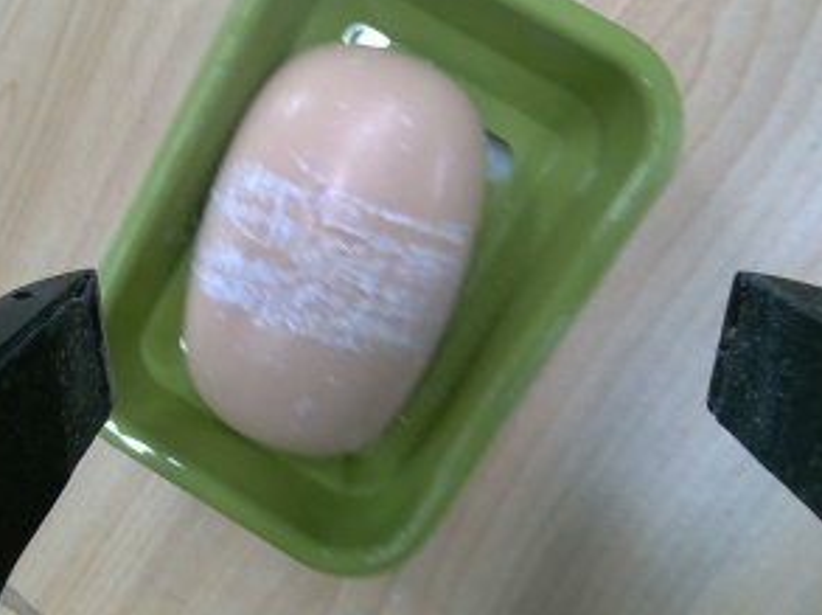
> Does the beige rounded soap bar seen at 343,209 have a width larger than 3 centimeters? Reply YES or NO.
YES
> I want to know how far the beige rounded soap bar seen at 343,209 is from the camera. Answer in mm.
120 millimeters
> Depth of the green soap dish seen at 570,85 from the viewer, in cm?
13.0 centimeters
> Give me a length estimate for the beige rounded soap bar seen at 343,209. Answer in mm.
87 millimeters
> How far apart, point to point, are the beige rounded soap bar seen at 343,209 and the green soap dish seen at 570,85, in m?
0.057 meters
